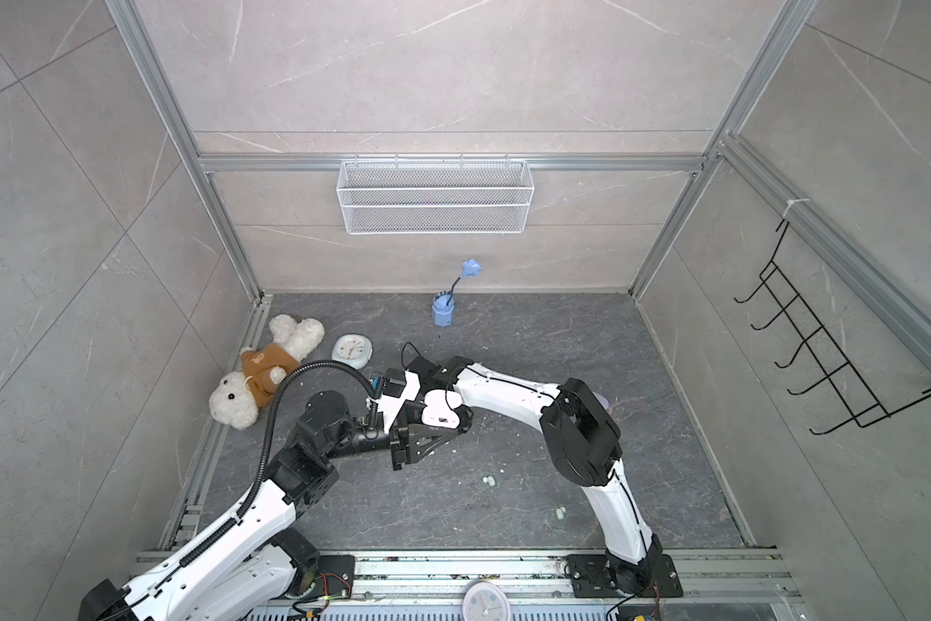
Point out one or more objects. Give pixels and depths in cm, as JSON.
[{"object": "white plush bear toy", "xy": [295, 340], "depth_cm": 97.9}, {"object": "blue cup holder", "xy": [443, 308], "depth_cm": 109.4}, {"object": "white wire mesh basket", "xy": [489, 202], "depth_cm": 89.9}, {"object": "black wire hook rack", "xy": [864, 409], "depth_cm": 59.0}]
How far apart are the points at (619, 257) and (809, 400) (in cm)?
58.2
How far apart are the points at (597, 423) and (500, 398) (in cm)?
14.2
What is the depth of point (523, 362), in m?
1.07
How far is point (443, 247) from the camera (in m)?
1.14
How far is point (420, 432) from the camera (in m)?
0.58
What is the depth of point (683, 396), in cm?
106.4
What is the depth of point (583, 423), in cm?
58.3
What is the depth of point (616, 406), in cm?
99.2
